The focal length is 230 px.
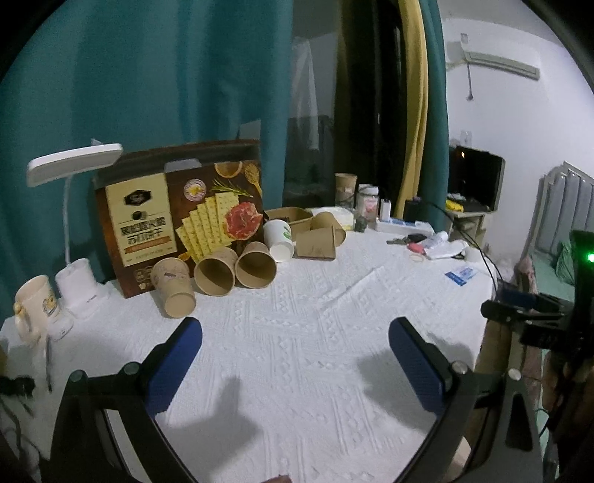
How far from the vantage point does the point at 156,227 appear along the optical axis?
358 mm

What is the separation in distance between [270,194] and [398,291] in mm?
416

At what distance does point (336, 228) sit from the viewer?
556 mm

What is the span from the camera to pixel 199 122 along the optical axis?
0.45 meters

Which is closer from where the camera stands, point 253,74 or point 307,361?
point 307,361

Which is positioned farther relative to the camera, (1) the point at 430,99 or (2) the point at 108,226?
(1) the point at 430,99

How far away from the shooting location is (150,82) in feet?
1.00

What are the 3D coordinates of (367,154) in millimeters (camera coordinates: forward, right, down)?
(1146, 412, -557)

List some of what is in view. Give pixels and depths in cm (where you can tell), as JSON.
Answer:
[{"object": "mug", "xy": [35, 306]}, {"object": "cracker box", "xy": [178, 215], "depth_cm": 37.7}, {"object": "white desk lamp", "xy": [75, 279]}, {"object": "white cup", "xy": [278, 240], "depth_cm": 48.2}]

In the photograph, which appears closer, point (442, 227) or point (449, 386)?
point (449, 386)

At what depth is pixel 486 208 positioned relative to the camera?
49.24 inches

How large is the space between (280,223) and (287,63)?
0.41 m

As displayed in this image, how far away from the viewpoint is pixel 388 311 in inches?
14.04

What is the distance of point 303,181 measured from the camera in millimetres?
1443

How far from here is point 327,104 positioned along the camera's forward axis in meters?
1.20

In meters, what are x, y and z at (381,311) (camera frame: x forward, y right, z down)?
(0.358, 0.148, 0.098)

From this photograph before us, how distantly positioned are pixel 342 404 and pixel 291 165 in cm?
140.0

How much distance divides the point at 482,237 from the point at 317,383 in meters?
1.96
